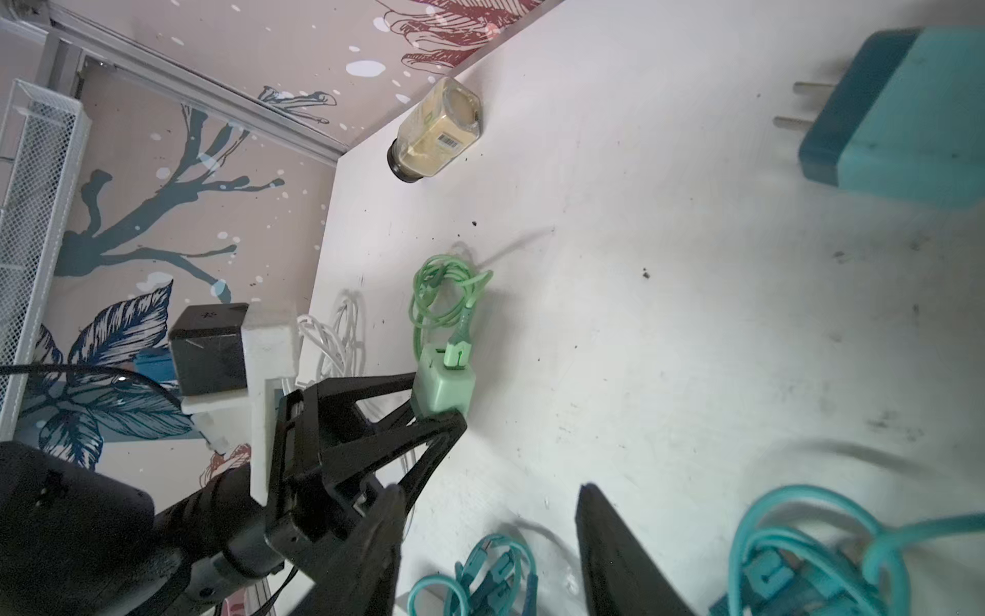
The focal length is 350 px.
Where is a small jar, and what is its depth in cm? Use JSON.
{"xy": [442, 124], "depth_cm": 29.7}
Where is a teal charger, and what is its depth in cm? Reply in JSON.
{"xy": [894, 139], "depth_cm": 10.5}
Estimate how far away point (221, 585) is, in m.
0.182
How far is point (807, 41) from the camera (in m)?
0.146
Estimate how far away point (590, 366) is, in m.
0.198
